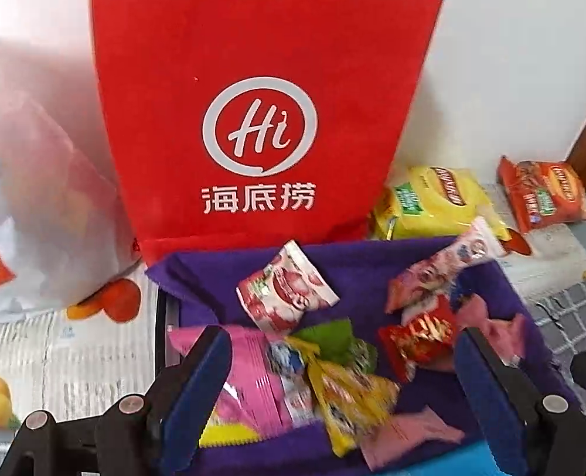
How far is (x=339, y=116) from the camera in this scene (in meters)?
0.254

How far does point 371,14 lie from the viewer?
0.636 feet

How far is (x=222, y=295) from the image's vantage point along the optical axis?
12.90 inches

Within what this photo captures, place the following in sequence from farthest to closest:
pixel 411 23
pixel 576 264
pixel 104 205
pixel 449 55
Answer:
pixel 576 264, pixel 449 55, pixel 104 205, pixel 411 23

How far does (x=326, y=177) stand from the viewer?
29.5 cm

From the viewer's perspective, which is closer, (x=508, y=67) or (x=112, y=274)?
(x=112, y=274)

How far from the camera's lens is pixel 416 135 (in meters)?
0.430

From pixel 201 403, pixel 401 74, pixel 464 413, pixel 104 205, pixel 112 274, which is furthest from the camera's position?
pixel 112 274

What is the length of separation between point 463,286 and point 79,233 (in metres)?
0.372

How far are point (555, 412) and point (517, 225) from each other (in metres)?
0.477

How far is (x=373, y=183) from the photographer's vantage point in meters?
0.307

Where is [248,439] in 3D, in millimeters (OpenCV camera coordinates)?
(-37, 147, 234)

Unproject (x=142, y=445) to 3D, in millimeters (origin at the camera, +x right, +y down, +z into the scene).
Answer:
(-35, 45, 66)

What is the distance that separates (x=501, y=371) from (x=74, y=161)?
1.055 feet

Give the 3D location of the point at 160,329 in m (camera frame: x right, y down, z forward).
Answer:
(-0.110, 0.074, 0.277)

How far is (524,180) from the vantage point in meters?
0.449

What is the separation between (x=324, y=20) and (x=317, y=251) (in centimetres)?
20.7

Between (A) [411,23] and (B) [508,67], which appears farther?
(B) [508,67]

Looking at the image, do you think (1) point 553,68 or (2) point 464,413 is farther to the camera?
(1) point 553,68

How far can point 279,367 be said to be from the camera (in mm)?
223

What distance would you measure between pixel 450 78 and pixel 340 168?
0.718 ft

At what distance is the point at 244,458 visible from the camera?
0.748 ft

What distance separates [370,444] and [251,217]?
206 mm
